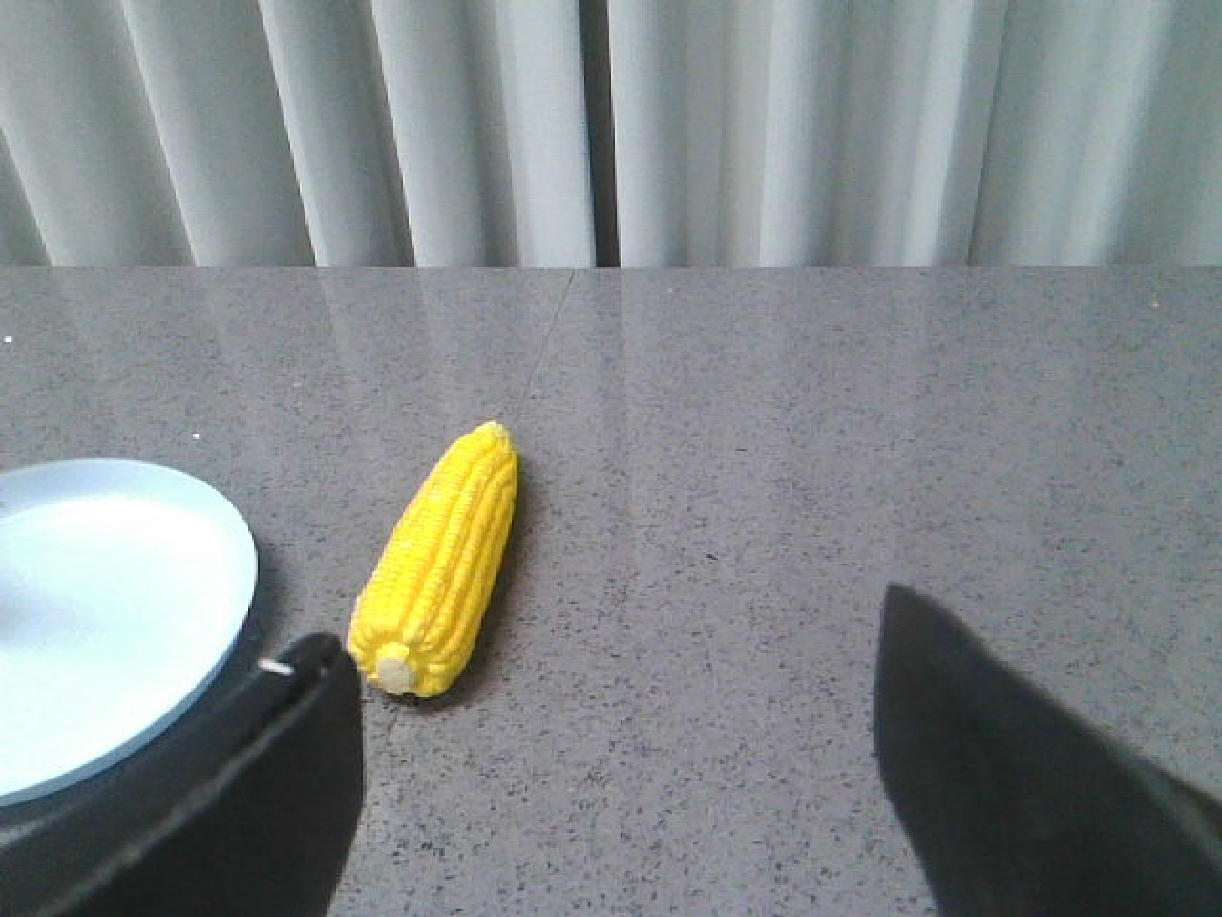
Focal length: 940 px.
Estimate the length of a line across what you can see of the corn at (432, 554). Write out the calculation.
Real span: about 4.7 cm
Edges: (390, 540), (495, 575)
Apparent span = sqrt((495 - 390)^2 + (575 - 540)^2) = 111 px
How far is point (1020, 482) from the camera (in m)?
0.49
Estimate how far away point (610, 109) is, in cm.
71.4
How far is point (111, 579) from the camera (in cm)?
45.5
